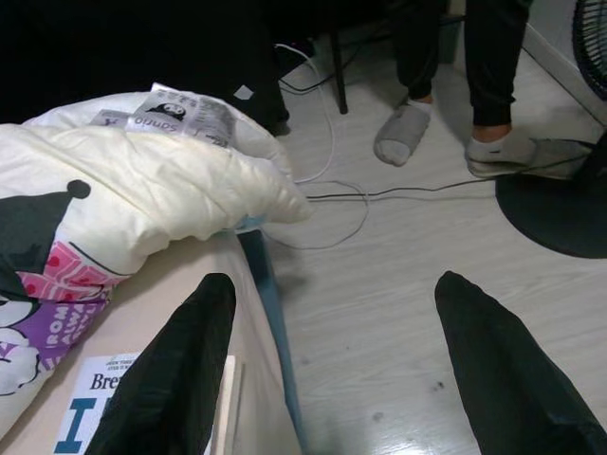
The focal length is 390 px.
Point (556, 74) is at a depth of 106.2 centimeters.
Point (355, 287) appears at a camera distance of 82.8 centimeters.
The z-distance from the camera to point (430, 147) is 100.8 centimeters.
Point (350, 312) sits 79.8 centimeters from the camera.
